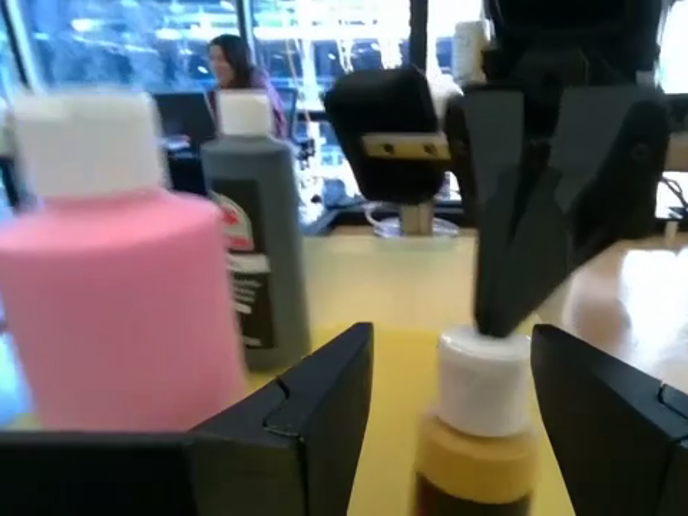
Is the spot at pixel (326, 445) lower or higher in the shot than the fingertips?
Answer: The spot at pixel (326, 445) is lower in the shot.
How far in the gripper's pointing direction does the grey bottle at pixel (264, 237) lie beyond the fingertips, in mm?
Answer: About 153 mm.
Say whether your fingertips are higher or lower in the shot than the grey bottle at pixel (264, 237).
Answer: The fingertips are lower in the shot.
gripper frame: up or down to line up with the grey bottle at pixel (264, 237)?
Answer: It's down in the gripper's frame.
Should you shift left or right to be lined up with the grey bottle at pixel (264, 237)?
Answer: From what I can see, left.
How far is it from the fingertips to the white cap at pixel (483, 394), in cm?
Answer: It measures 1.4 cm.
